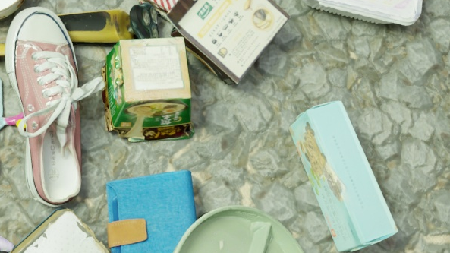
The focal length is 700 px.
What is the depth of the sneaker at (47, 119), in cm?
81.2
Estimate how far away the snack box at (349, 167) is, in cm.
85.2
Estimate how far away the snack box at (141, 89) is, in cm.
84.7
